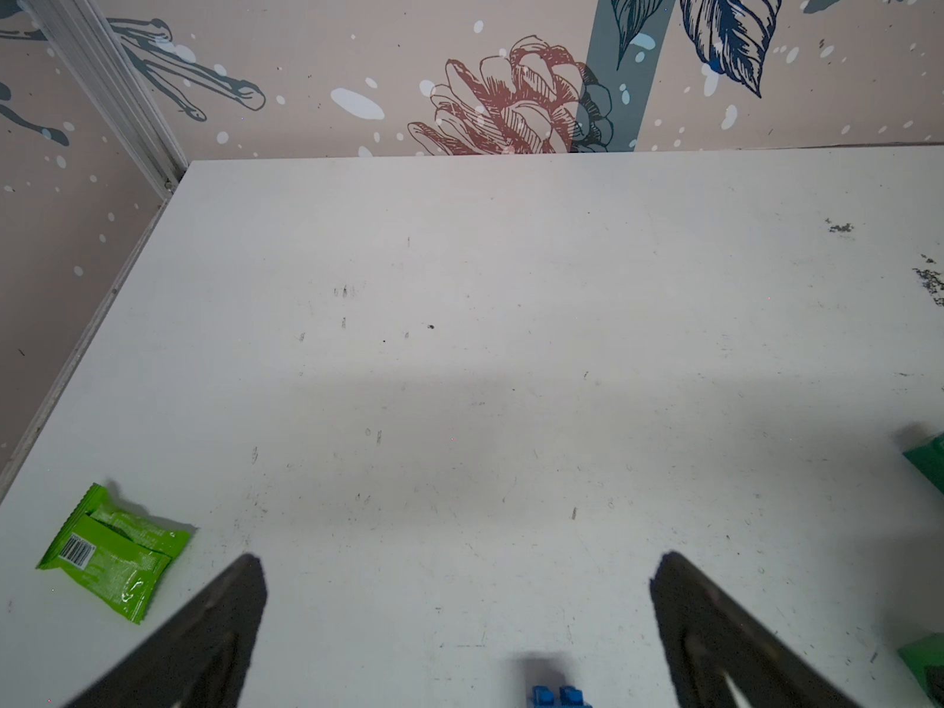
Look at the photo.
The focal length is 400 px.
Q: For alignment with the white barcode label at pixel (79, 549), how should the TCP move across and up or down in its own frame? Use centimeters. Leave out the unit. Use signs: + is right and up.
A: -25.4, -14.8
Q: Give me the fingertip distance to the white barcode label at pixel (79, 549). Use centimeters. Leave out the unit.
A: 31.7
